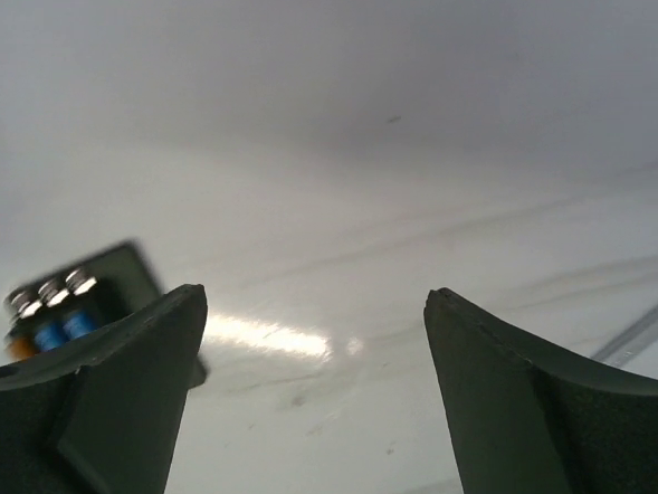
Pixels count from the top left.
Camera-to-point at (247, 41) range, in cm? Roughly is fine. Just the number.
19
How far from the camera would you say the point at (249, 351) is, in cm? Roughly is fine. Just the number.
24
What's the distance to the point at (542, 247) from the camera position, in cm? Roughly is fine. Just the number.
23
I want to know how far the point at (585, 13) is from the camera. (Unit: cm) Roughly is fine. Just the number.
20
